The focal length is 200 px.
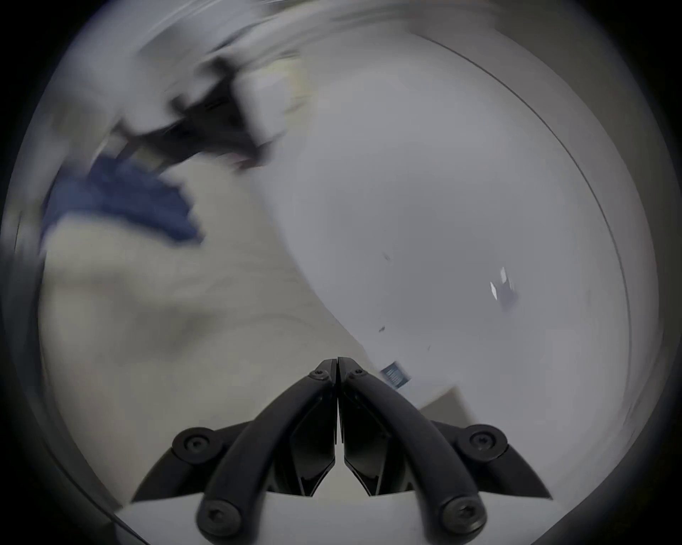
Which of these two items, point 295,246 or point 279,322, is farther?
point 295,246

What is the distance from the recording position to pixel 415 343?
3.742 feet

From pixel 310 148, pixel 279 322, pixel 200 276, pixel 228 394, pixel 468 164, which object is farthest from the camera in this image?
pixel 310 148

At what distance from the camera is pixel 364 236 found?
1.218 m

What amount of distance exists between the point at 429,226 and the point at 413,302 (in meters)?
0.478

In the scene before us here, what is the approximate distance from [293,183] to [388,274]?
90.7 cm

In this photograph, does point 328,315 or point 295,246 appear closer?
point 328,315

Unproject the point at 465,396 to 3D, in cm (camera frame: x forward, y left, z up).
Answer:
(104.7, -85.6, -85.5)

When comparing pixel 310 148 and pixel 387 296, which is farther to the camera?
pixel 310 148

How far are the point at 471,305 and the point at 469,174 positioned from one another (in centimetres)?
87.0

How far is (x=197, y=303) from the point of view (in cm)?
40.8

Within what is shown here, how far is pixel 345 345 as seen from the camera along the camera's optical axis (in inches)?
39.74

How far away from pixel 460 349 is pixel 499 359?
0.338 meters

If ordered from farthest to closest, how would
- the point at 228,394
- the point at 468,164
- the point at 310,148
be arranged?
the point at 310,148 → the point at 468,164 → the point at 228,394

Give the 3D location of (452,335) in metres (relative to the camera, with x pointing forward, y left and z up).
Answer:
(1.093, -0.691, -0.390)

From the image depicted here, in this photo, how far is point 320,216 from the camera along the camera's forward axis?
1.278 m

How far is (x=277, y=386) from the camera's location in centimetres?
44.0

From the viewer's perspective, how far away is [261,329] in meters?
0.557

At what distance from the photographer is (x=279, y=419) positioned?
0.178 ft

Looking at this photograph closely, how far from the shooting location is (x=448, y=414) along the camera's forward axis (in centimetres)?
77.7

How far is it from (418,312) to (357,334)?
1.312ft

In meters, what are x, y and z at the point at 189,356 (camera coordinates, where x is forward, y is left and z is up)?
(0.303, 0.301, -0.166)

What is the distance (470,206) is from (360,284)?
2.891 ft
